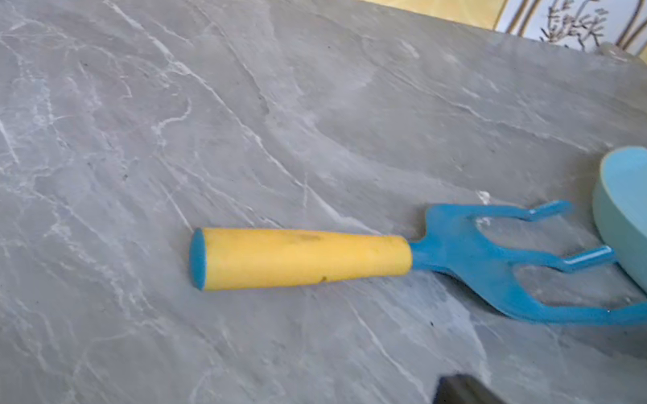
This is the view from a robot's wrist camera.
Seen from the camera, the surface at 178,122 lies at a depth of 31.8cm.
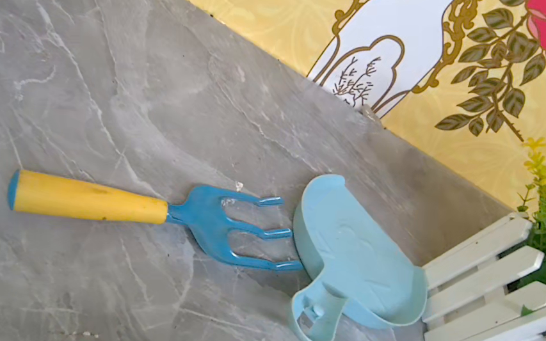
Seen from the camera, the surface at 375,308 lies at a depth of 38.5cm.
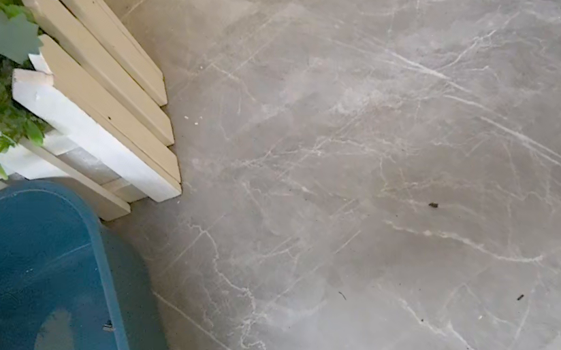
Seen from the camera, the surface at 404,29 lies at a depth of 31.1cm.
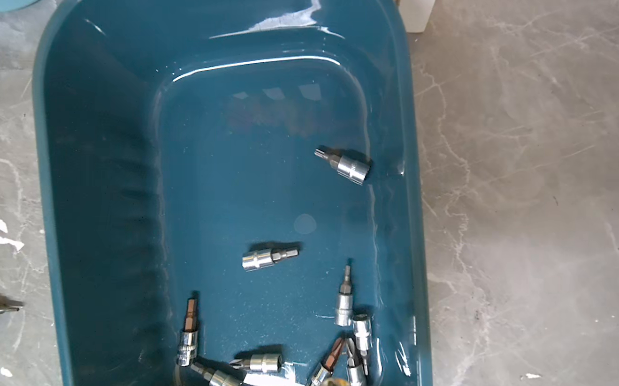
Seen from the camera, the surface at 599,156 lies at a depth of 18.1cm.
